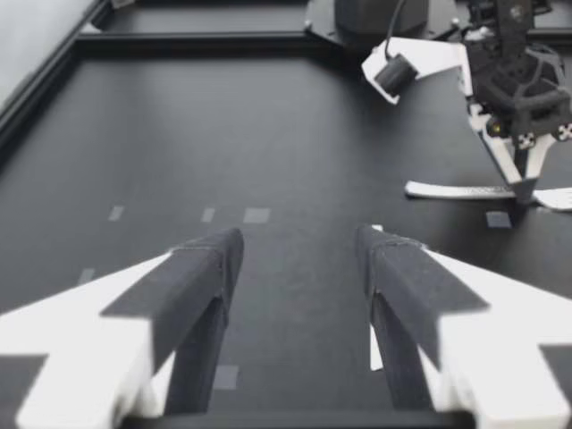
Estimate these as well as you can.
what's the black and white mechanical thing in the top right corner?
part of another robot arm
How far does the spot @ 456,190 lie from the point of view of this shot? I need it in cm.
52.0
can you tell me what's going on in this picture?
a gripper's two fingers reach over a dark table with small pale marks and a thin white strip, while another robot arm at the upper right is by a long white object.
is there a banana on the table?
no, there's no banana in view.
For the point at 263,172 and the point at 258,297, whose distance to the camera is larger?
point at 263,172
